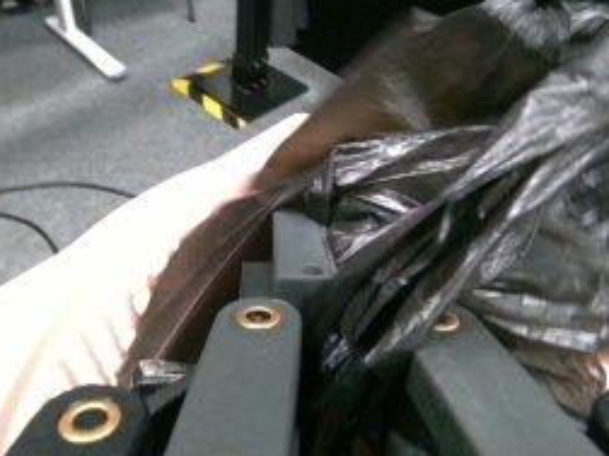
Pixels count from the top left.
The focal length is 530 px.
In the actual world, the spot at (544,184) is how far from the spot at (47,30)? 92.2 inches
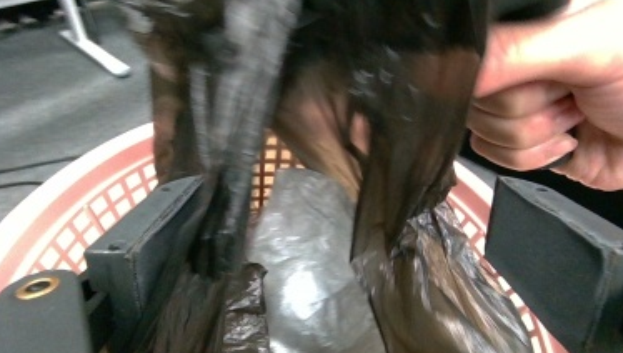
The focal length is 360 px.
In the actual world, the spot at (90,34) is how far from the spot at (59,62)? 10.2 inches
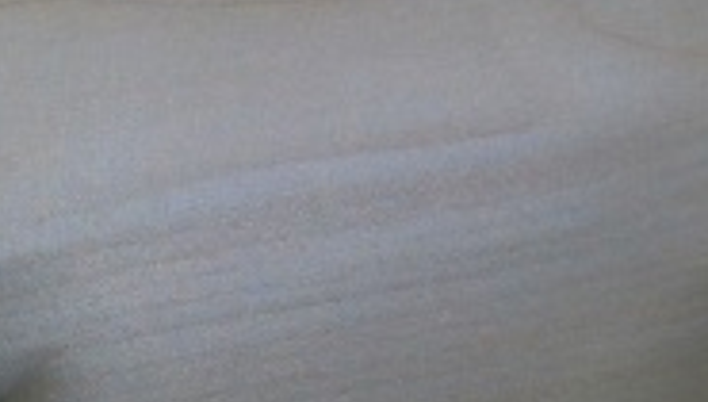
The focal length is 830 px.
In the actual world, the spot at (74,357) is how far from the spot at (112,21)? 2.0 inches
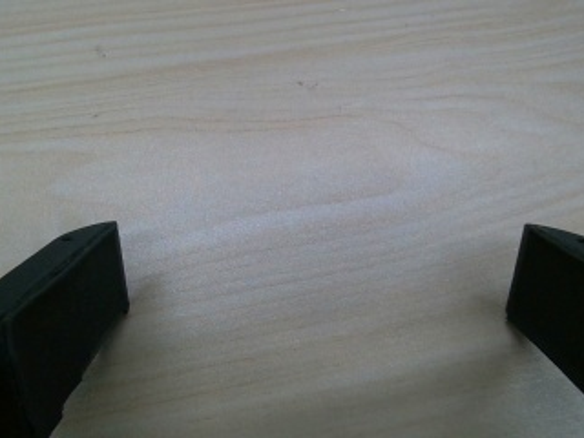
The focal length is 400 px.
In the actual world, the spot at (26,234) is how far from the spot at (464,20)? 6.2 inches
